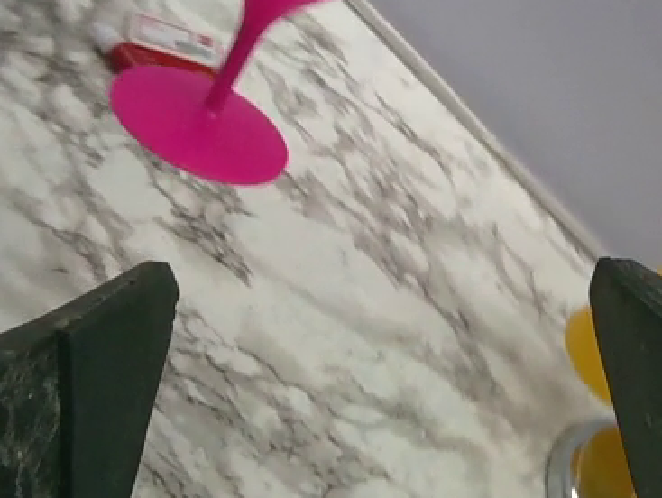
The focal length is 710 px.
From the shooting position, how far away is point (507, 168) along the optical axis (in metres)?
0.704

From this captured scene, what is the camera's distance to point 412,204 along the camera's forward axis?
1.963ft

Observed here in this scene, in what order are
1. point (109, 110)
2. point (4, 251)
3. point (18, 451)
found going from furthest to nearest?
point (109, 110)
point (4, 251)
point (18, 451)

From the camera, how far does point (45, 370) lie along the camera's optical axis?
0.102 m

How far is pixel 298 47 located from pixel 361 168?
5.32 inches

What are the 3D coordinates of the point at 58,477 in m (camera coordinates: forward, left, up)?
(0.107, 0.038, -0.032)

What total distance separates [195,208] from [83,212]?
2.83 inches

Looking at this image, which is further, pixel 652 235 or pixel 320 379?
pixel 652 235

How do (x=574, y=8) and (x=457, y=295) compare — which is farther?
(x=574, y=8)

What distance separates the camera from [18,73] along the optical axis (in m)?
0.479

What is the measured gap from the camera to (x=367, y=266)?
53.7 cm

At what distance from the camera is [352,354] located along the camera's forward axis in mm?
488

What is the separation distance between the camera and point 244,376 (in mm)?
442

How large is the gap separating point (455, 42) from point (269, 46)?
0.678 feet

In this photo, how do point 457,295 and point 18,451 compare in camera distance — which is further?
point 457,295

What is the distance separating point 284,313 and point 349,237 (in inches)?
3.66

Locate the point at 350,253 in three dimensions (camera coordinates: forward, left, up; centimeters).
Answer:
(53.5, -1.6, -0.3)

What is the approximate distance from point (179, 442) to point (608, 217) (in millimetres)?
491

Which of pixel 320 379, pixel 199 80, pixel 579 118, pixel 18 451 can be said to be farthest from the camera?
pixel 579 118

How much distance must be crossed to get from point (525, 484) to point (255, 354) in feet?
0.699

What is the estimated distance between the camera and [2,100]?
462 mm

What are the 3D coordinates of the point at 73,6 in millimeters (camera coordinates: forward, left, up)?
(532, 189, 179)

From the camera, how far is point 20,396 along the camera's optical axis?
0.096 m
